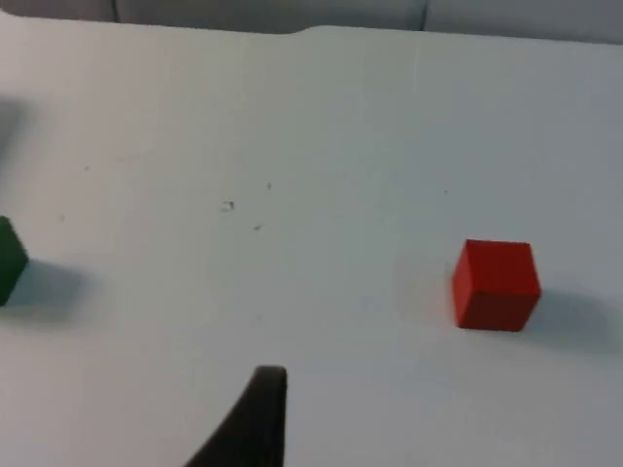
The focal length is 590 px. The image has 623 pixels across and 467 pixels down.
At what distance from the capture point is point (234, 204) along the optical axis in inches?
21.58

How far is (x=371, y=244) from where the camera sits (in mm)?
522

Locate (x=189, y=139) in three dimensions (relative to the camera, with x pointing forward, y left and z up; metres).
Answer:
(0.607, 0.124, 0.114)

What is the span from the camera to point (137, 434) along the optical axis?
0.402 m

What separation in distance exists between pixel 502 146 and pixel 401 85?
0.142 m

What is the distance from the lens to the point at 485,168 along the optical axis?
1.947 ft

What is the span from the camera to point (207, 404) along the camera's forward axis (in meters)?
0.418

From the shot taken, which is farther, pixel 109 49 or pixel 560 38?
pixel 560 38

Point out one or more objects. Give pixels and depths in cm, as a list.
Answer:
- red cube (496, 284): 43.1 cm

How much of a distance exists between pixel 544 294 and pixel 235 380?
26.1cm

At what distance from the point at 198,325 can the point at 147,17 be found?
535 millimetres

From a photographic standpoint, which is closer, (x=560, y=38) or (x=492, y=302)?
(x=492, y=302)

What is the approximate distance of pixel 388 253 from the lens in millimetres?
516

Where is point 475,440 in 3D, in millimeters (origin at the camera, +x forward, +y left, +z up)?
(407, -112, -129)

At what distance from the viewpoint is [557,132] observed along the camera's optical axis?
0.635 metres

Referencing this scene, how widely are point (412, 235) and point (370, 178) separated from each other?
8.2 cm

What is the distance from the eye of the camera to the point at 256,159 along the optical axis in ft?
1.942
